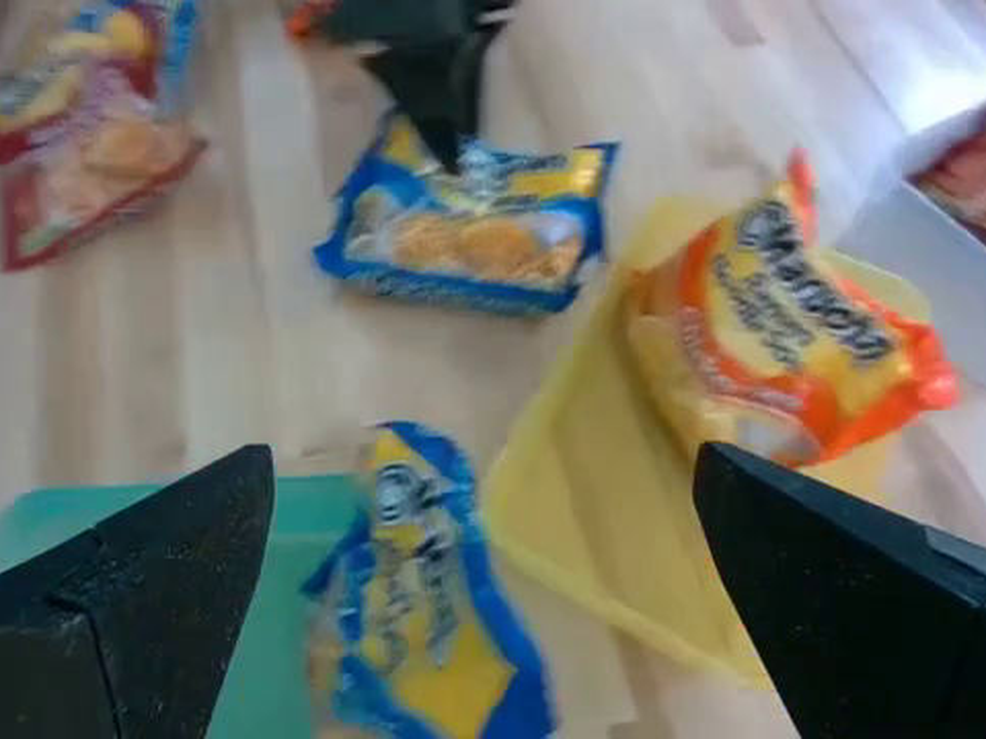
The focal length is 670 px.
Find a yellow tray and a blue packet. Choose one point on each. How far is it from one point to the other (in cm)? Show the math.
Yellow tray: at (586, 501), depth ≈ 31.1 cm
Blue packet: at (479, 239), depth ≈ 32.2 cm
Difference across the image ≈ 13.4 cm
Depth difference = 32.2 − 31.1 = 1.1 cm
Total distance = √(difference across the image² + depth difference²) = √(13.4² + 1.1²) = 13.4 cm
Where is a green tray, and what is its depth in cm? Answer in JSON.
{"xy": [52, 514], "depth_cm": 31.5}
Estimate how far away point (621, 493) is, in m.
0.312
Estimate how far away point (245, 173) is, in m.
0.408
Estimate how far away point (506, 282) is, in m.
0.326
